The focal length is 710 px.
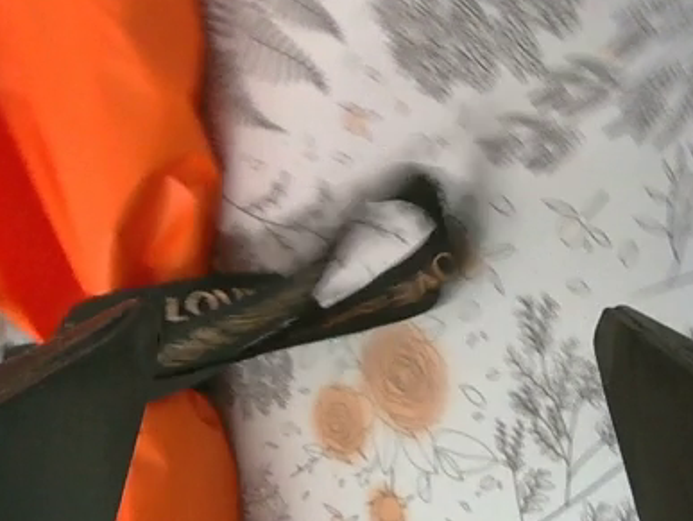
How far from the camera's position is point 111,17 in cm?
27.1

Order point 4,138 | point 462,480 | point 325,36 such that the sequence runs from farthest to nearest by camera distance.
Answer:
point 4,138 → point 325,36 → point 462,480

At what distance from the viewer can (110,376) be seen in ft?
0.42

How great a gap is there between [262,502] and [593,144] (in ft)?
0.72

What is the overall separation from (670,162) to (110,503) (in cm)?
15.0

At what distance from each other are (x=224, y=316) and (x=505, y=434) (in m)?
0.11

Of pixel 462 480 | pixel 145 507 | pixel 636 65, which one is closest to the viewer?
pixel 636 65

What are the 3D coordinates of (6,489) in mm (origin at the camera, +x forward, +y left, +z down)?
(95, 44, 30)

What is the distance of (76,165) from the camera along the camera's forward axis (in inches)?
11.24

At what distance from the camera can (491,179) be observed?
215 mm

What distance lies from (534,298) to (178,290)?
0.15m

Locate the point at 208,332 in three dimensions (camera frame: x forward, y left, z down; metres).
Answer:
(0.270, 0.051, 0.027)

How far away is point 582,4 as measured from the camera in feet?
0.61

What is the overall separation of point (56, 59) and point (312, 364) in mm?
156

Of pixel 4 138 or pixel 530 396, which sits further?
pixel 4 138

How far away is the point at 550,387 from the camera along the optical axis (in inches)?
8.22

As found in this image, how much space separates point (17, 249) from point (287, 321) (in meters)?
0.14

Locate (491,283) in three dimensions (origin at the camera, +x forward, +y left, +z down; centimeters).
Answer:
(22.0, -4.6, 0.7)

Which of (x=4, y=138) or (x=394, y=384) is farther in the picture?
(x=4, y=138)

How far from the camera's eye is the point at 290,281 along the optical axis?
10.56 inches

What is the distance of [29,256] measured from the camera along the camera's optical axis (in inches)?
12.62

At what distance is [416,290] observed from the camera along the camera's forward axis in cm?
22.6
